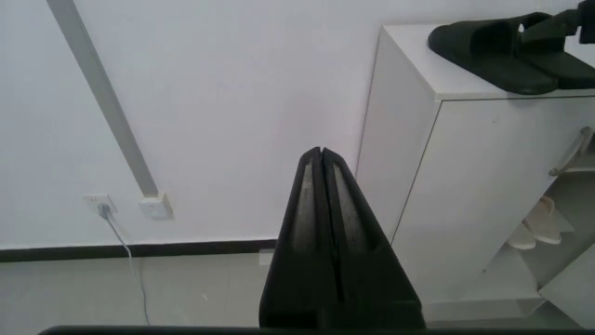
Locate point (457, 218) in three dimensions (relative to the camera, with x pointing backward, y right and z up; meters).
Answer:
(-0.542, 0.286, -0.083)

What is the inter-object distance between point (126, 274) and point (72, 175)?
1.304ft

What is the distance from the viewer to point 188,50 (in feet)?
1.946

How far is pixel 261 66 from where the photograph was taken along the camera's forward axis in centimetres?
62.3

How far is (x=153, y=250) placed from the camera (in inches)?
40.67

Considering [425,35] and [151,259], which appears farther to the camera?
[151,259]

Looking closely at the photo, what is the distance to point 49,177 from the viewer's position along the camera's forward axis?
0.802 metres

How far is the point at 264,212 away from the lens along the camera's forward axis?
3.073 feet

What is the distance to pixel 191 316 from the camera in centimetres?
92.6

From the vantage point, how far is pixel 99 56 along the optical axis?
1.945 ft

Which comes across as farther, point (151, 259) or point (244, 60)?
point (151, 259)

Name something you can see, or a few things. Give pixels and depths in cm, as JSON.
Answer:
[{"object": "white slippers", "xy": [538, 223], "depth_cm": 71.5}, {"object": "black slippers", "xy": [503, 51], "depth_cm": 44.0}]

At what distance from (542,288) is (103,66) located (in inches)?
46.53

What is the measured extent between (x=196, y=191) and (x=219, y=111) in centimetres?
27.8

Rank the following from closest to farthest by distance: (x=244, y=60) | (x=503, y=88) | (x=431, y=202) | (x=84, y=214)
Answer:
(x=503, y=88) → (x=431, y=202) → (x=244, y=60) → (x=84, y=214)

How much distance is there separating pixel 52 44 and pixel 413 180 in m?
0.692

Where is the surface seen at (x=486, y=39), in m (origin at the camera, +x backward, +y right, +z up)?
(-0.443, 0.276, 0.192)

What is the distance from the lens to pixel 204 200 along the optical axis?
88.5cm
